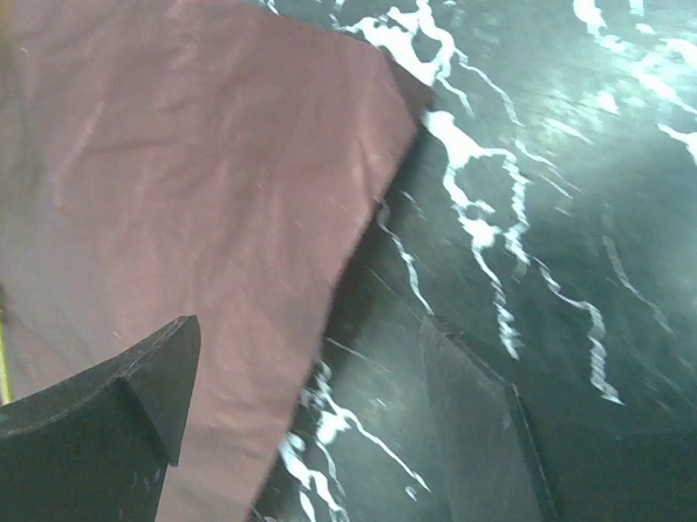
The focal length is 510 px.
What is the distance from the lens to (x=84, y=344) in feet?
0.993

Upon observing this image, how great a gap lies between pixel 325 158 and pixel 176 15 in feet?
0.346

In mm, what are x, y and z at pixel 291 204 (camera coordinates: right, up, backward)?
(-24, 23, -204)

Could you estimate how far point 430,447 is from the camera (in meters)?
0.201

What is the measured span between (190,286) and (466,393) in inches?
6.64

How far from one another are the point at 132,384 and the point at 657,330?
146 mm

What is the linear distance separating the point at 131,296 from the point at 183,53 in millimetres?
128

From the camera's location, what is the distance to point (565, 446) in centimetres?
6.6

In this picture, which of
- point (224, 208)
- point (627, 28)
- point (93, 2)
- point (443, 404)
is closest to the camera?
point (443, 404)

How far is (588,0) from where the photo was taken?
0.486 feet

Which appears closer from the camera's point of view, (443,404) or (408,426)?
(443,404)

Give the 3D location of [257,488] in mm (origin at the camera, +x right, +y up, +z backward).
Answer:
(-44, -110, -240)

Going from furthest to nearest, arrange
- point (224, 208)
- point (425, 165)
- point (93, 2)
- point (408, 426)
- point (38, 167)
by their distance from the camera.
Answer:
point (38, 167) > point (93, 2) > point (224, 208) > point (408, 426) > point (425, 165)

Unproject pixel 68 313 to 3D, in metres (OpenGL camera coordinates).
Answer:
(-0.175, -0.033, -0.305)

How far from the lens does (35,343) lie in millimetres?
340

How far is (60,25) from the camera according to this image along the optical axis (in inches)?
10.40

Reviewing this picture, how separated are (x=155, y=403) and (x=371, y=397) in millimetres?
119

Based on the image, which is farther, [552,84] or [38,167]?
[38,167]

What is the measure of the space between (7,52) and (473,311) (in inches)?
12.02

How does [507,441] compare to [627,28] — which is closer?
[507,441]

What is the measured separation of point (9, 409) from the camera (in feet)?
0.254

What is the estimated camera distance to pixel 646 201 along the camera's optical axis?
0.151 meters

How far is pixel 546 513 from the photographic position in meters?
0.071
